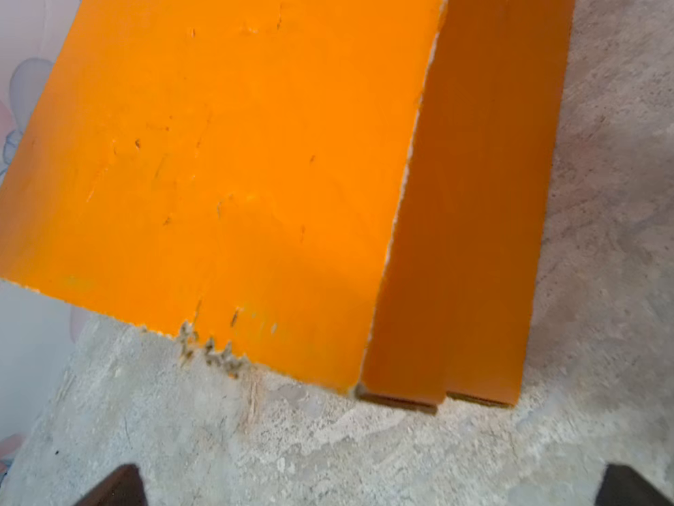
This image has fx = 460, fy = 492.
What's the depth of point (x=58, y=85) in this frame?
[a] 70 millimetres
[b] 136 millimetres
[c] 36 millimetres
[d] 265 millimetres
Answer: d
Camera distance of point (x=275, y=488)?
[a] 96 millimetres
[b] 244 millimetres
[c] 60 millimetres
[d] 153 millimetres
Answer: b
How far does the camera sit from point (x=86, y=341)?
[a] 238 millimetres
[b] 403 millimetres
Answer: b
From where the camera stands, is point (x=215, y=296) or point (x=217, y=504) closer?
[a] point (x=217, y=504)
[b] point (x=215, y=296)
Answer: b
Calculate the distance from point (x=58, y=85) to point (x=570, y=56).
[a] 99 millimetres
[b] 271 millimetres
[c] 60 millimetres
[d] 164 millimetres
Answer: b
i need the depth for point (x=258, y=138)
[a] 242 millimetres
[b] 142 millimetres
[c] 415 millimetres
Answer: b
